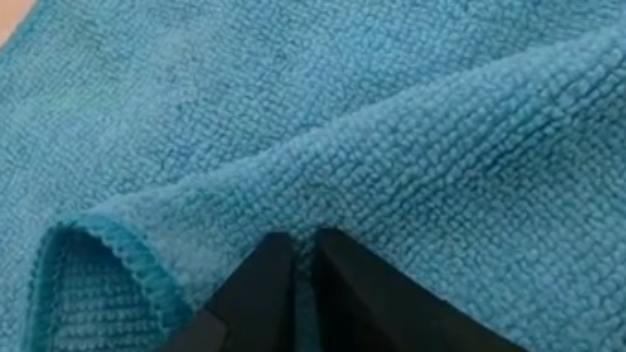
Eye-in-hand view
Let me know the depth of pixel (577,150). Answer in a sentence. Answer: The z-distance from the camera to pixel (577,150) is 0.108 meters.
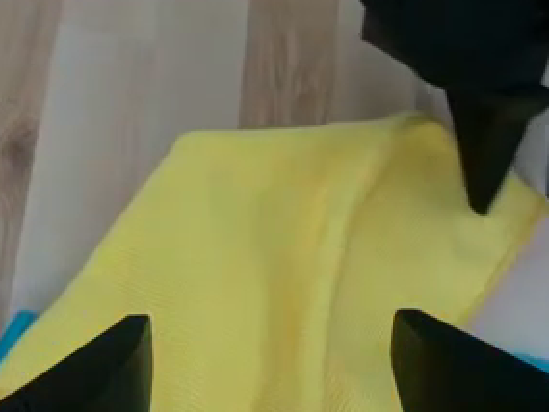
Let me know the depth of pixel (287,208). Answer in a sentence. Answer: The z-distance from the camera to pixel (287,208) is 0.264 meters.
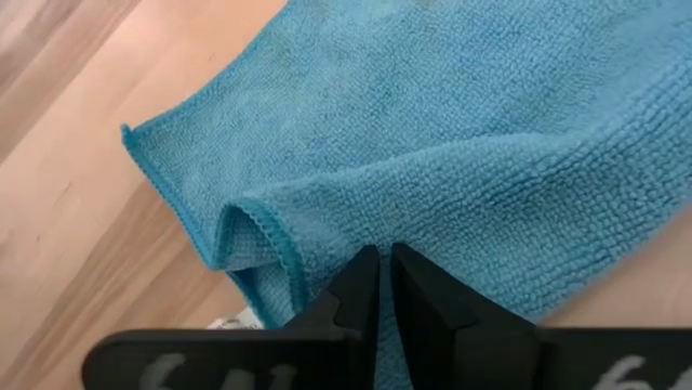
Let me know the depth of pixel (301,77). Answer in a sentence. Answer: The z-distance from the camera to pixel (301,77) is 0.140 meters.
